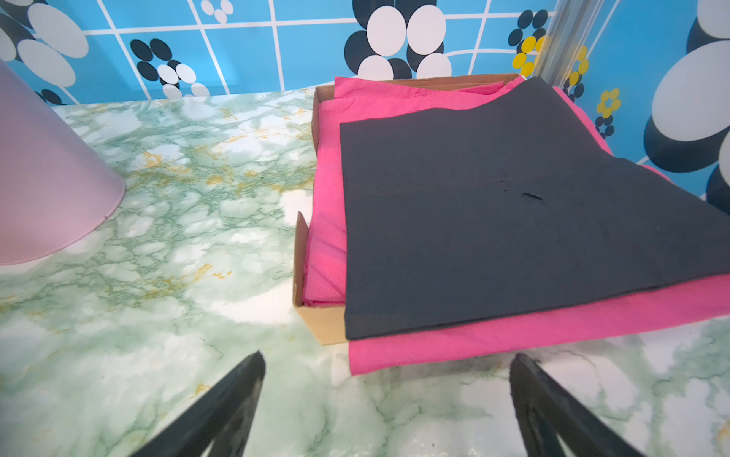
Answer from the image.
pixel column 476, row 362 depth estimate ... 6.0 inches
point-to-point distance pixel column 476, row 362–pixel column 489, row 374 ... 0.3 inches
pixel column 101, row 424 distance from lens ... 5.5 inches
farther one between pixel column 489, row 374 and pixel column 438, row 311 ... pixel column 489, row 374
pixel column 523, row 392 vs pixel column 179, row 115 nearer ... pixel column 523, row 392
